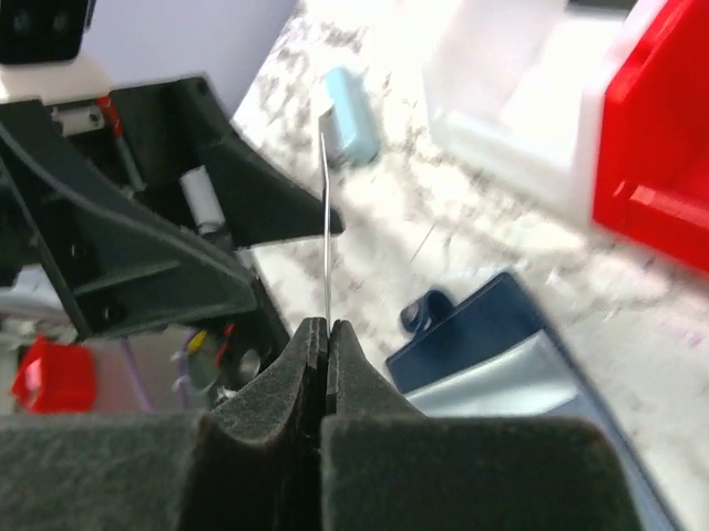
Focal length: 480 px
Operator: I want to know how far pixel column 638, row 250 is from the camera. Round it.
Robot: The range from the camera to pixel column 638, row 250 is 9 inches.
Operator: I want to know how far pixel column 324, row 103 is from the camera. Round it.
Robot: The range from the camera to pixel column 324, row 103 is 17 inches.
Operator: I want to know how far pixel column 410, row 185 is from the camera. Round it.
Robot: The range from the camera to pixel column 410, row 185 is 14 inches.
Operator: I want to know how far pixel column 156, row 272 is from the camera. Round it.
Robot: The range from the camera to pixel column 156, row 272 is 7 inches.
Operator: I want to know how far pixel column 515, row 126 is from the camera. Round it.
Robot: The range from the camera to pixel column 515, row 126 is 12 inches.
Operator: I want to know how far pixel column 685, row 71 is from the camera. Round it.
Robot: The range from the camera to pixel column 685, row 71 is 7 inches.
